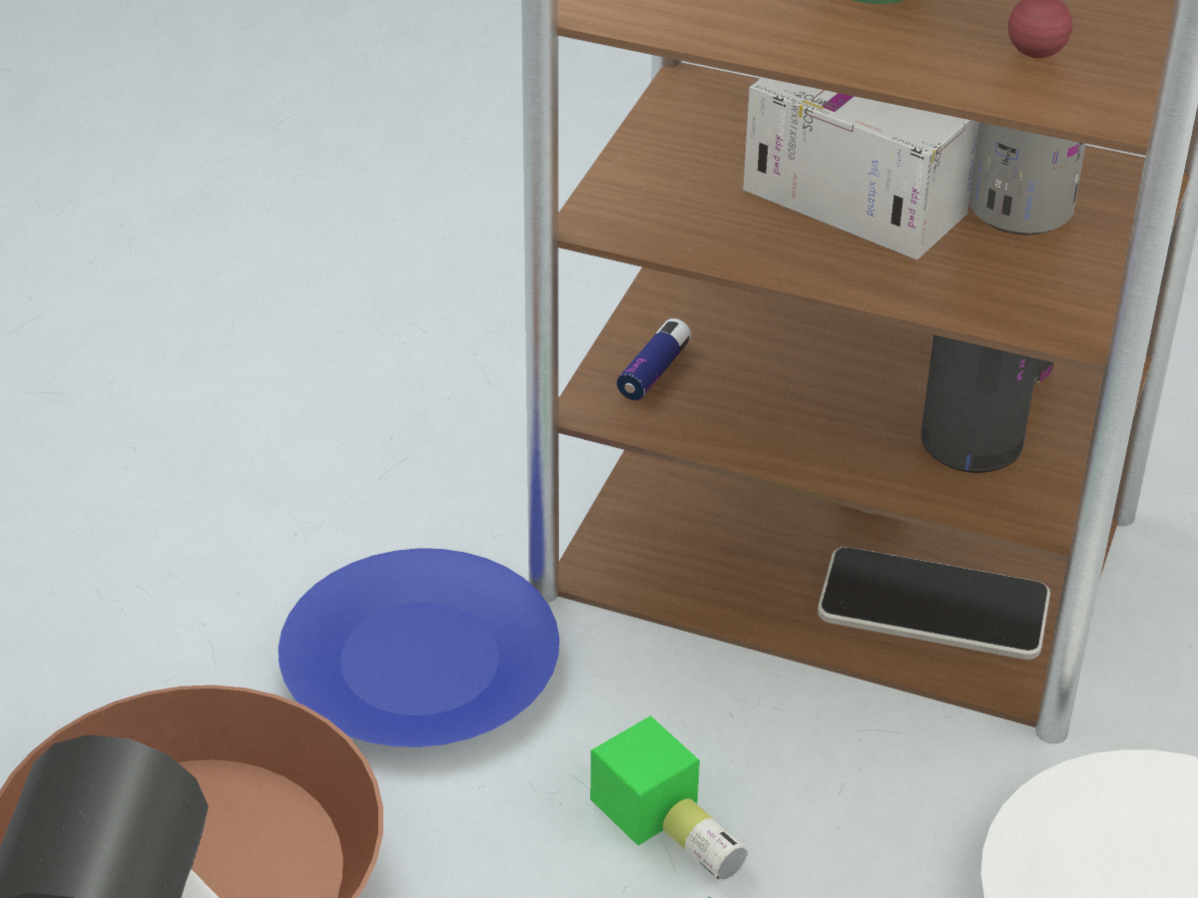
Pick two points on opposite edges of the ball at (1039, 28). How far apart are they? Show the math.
Actual size ≈ 3.4 cm
Endpoints: (1008, 28), (1071, 28)
Size in pixels = 1071 − 1008 = 63 px
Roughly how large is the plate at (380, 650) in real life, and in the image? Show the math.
Actual size ≈ 18.8 cm
Endpoints: (278, 660), (558, 635)
Size in pixels = √((558 − 278)² + (660 − 635)²) = 281 px
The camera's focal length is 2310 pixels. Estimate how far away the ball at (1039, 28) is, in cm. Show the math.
Depth = focal length × actual size / size in pixels = 2310 × 3.4 / 63 = 124.7 cm
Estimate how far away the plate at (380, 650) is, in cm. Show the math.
Depth = focal length × actual size / size in pixels = 2310 × 18.8 / 281 = 154.5 cm
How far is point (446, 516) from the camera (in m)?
1.670
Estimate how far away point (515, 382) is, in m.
1.790
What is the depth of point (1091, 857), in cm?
142.8
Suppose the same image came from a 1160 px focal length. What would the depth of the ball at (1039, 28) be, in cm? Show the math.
Depth = focal length × actual size / size in pixels = 1160 × 3.4 / 63 = 62.6 cm
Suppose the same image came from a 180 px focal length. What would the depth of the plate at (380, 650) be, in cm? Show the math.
Depth = focal length × actual size / size in pixels = 180 × 18.8 / 281 = 12.0 cm
